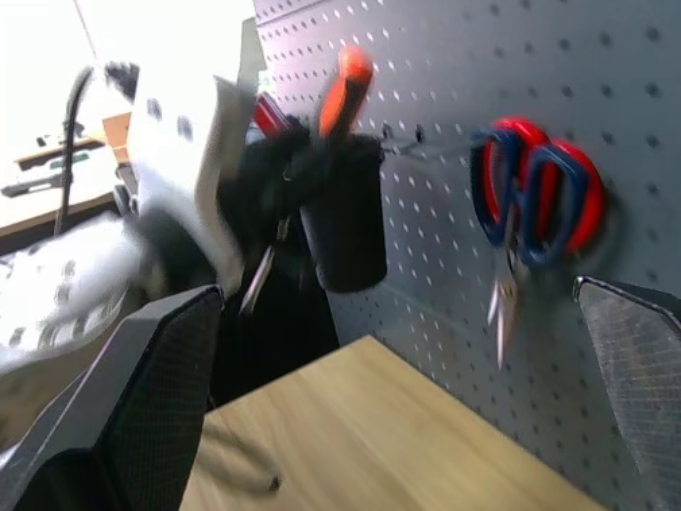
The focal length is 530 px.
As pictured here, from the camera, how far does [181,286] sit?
9.11 inches

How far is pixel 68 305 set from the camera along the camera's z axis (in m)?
0.202

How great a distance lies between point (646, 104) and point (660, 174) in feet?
0.112

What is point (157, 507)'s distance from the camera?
74 millimetres

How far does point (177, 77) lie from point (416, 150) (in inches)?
10.38

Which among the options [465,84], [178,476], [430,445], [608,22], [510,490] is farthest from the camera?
[430,445]

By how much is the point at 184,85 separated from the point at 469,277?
0.956ft

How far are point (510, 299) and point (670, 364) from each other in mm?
314

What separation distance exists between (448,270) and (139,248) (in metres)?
0.292

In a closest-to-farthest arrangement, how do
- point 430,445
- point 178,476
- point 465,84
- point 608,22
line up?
point 178,476 < point 608,22 < point 465,84 < point 430,445

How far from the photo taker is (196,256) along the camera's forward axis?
231 millimetres

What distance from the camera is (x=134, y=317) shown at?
0.284 feet

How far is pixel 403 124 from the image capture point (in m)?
0.434

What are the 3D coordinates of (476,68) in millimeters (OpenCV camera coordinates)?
(87, -120, 337)

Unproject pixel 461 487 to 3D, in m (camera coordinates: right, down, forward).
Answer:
(0.098, 0.188, 0.427)

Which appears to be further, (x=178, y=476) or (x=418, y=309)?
(x=418, y=309)

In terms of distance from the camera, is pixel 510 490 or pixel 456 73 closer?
pixel 456 73

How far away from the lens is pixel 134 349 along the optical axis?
0.077 metres

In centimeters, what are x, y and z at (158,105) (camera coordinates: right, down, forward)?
(-7.0, -5.8, 20.4)

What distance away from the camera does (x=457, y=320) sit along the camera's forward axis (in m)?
0.469

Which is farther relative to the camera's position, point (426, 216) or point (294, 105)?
point (294, 105)

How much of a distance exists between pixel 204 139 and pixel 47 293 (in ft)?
0.279

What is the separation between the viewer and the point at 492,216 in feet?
1.155
